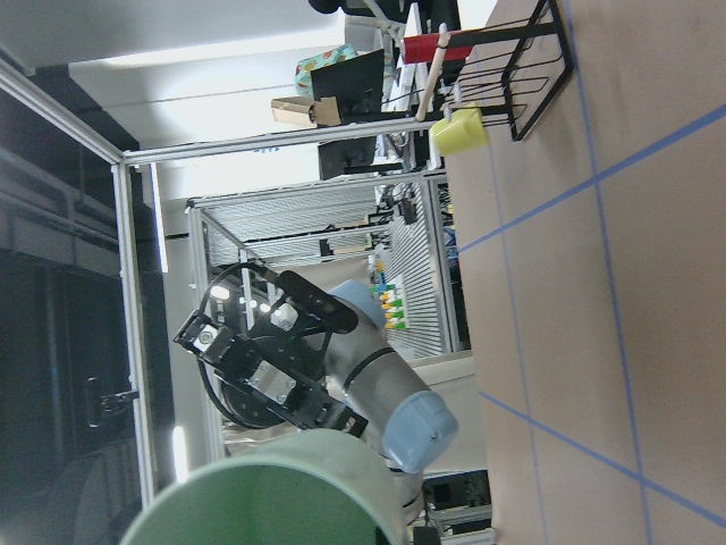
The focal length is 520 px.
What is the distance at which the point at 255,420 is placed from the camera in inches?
18.06

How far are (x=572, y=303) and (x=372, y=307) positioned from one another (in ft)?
1.327

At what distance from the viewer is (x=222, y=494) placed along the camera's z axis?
0.185 metres

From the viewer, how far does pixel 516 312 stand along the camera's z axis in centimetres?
108.9

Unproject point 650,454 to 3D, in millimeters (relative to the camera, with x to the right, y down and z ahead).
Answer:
(368, 236, 668)

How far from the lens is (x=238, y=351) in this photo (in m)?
0.452

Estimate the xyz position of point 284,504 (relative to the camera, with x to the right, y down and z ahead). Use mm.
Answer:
(-32, 95, 213)

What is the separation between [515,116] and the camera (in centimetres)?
94.8

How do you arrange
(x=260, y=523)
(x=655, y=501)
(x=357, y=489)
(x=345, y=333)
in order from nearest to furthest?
(x=357, y=489) < (x=260, y=523) < (x=345, y=333) < (x=655, y=501)

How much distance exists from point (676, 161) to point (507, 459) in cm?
95.6

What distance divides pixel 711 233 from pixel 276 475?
490 mm

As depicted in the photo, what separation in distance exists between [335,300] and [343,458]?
0.304m

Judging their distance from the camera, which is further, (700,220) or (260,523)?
(700,220)

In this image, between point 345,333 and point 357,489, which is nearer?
point 357,489

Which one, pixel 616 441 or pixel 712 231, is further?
pixel 616 441

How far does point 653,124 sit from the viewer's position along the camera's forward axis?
56.8 cm

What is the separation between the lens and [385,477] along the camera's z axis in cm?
19.5

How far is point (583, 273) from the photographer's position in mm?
779

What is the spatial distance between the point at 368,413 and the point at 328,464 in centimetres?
35.2

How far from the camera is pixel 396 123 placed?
153.9cm

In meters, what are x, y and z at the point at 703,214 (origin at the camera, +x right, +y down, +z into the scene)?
(0.335, -0.056, 0.513)

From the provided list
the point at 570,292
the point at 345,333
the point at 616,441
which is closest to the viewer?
the point at 345,333

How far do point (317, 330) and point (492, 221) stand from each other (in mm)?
774
